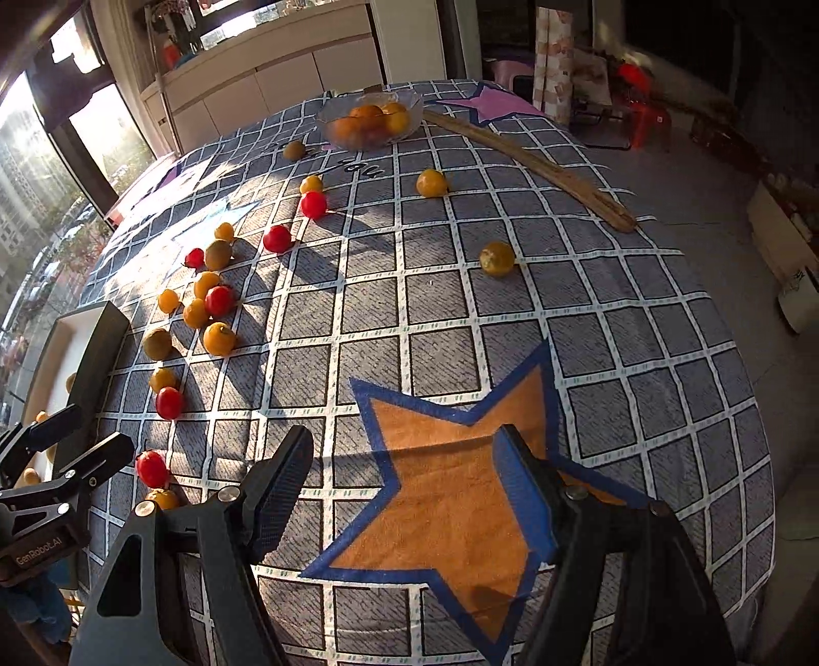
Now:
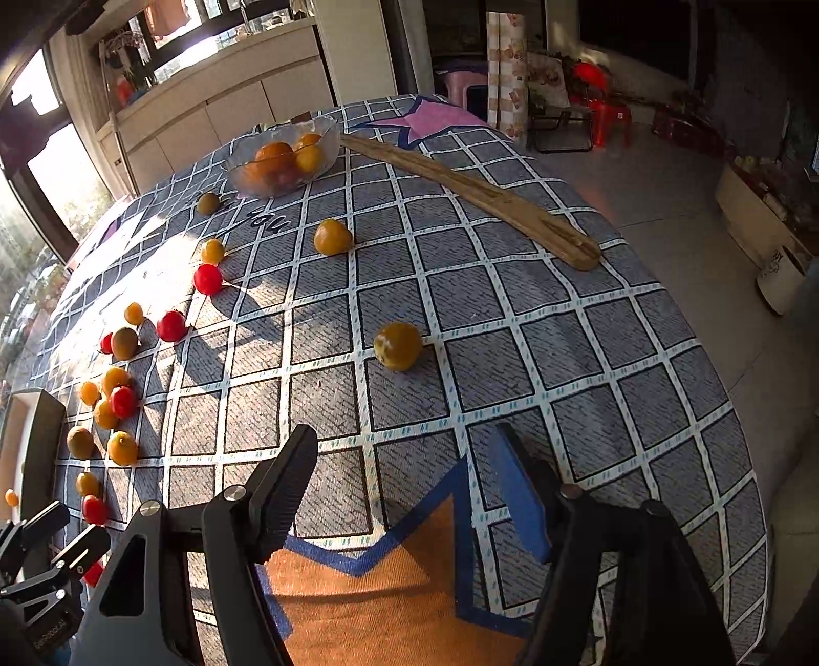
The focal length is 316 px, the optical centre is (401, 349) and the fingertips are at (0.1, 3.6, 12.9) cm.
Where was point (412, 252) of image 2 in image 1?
[496, 202]
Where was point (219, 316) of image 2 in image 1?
[328, 233]
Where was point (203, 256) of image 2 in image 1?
[305, 187]
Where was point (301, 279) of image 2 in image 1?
[405, 212]
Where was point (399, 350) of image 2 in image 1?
[500, 260]
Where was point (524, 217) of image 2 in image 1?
[580, 190]
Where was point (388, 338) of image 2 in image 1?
[492, 251]
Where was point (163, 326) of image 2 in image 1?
[270, 237]
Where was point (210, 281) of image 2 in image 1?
[317, 205]
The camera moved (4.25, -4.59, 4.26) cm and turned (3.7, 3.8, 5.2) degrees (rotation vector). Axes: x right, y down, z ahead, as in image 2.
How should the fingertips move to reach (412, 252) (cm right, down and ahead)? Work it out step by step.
Match in image 1: (496, 202)
Lens distortion: too large to triangulate
Depth by eye ≈ 18.9 cm
Right of the camera ≈ 0.7 cm
Down from the camera ≈ -6.0 cm
From the fingertips = (right, down, depth) − fingertips = (0.7, -6.0, 18.9) − (0.1, 3.6, 12.9) = (0.6, -9.6, 6.0) cm
Is that point where the fingertips would close? no
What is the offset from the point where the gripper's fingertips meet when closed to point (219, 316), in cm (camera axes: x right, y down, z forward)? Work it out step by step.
Match in image 1: (328, 233)
Lens distortion: too large to triangulate
Depth by eye ≈ 18.3 cm
Right of the camera ≈ -12.0 cm
Down from the camera ≈ -2.2 cm
From the fingertips = (right, down, depth) − fingertips = (-12.0, -2.2, 18.3) − (0.1, 3.6, 12.9) = (-12.1, -5.8, 5.4) cm
Is that point where the fingertips would close? no
